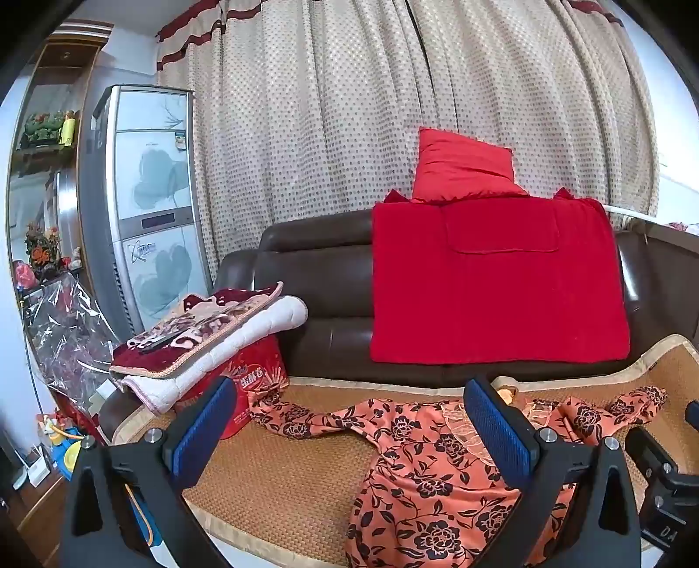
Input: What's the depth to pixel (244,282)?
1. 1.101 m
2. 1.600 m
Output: 1
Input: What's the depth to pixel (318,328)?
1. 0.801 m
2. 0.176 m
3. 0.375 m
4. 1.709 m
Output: 1
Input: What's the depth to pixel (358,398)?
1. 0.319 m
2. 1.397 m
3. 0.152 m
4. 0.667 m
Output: 4
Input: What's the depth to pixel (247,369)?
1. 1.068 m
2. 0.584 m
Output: 2
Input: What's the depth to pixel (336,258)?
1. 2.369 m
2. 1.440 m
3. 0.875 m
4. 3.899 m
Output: 3
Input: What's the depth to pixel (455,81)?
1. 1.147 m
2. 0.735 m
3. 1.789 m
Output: 2
